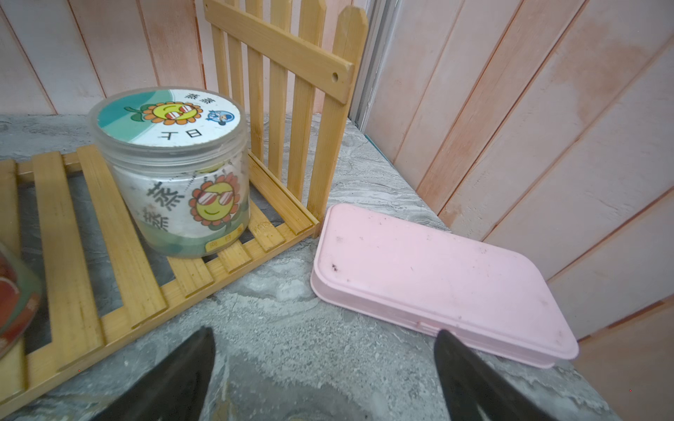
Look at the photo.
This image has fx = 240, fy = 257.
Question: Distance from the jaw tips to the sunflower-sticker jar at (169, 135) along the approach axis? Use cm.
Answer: 6.9 centimetres.

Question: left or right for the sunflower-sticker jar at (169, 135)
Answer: Left.

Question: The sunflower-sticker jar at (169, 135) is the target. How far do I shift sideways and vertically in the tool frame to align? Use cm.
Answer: 8.5 centimetres left, 6.3 centimetres up.

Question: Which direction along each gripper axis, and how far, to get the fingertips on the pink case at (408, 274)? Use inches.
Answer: 2.6 inches right, 1.6 inches down, 3.4 inches forward.

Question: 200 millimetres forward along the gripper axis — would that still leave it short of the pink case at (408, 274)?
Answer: No.

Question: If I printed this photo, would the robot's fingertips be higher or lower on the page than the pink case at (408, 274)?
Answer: Lower.

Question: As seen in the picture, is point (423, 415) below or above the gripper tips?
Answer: Below.

